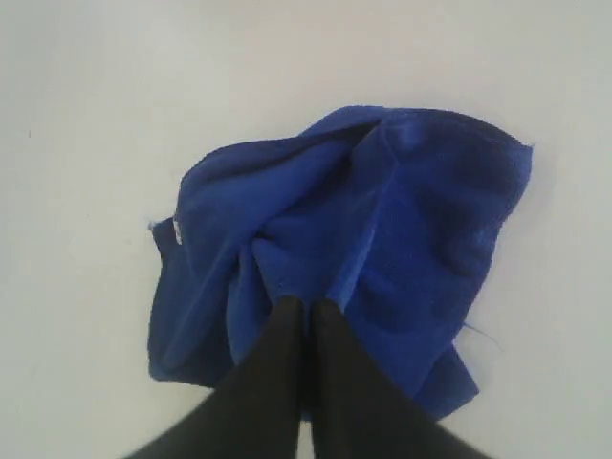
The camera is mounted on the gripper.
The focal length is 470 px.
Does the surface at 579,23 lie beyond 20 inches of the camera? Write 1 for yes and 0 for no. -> 0
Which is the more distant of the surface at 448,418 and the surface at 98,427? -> The surface at 98,427
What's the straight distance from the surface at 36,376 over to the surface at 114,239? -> About 4.4 inches
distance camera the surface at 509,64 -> About 12.3 inches
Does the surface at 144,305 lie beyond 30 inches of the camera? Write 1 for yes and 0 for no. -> 0
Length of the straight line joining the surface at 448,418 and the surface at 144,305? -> About 8.4 inches
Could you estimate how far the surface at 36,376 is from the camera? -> About 13.7 inches
